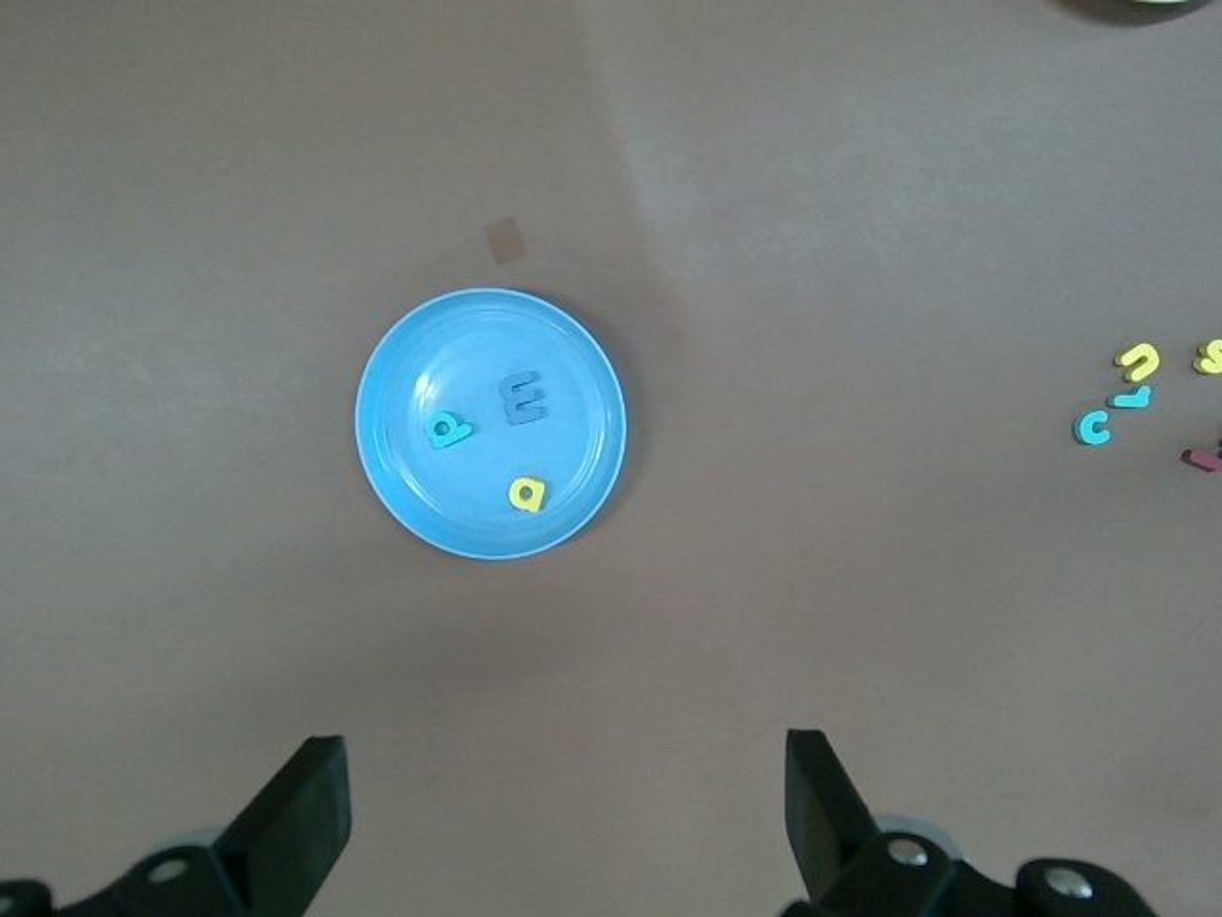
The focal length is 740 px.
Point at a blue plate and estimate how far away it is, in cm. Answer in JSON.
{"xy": [489, 400], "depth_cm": 55.3}
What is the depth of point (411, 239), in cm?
54.2
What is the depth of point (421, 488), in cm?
56.0
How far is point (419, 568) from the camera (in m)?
0.58
